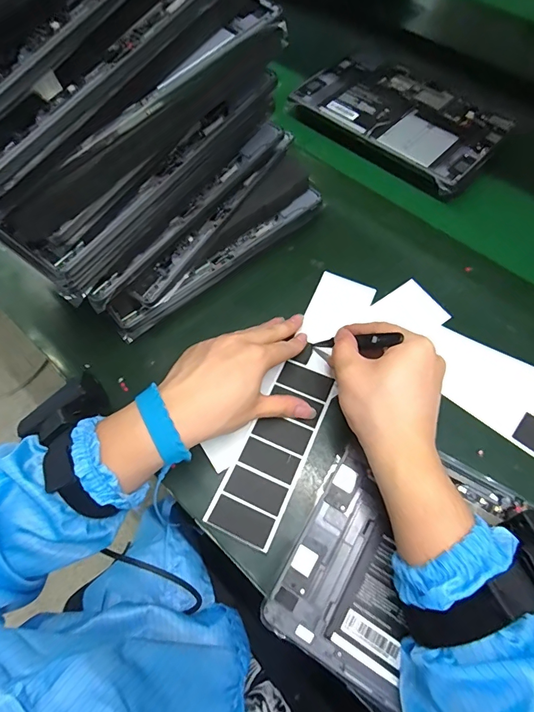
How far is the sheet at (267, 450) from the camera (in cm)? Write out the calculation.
Endpoints: (309, 348), (228, 536)
Physical size ≈ 18.2 cm
Size in pixels = √((309 - 228)² + (536 - 348)²) = 205 px
Focal length ≈ 410 px
Distance from the camera = focal length · physical size / size in pixels = 410 · 18.2 / 205 = 36.4 cm
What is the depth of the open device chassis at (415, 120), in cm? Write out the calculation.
Endpoints: (310, 77), (485, 164)
Physical size ≈ 25.6 cm
Size in pixels = √((485 - 310)² + (164 - 77)²) = 195 px
Distance from the camera = focal length · physical size / size in pixels = 410 · 25.6 / 195 = 53.8 cm
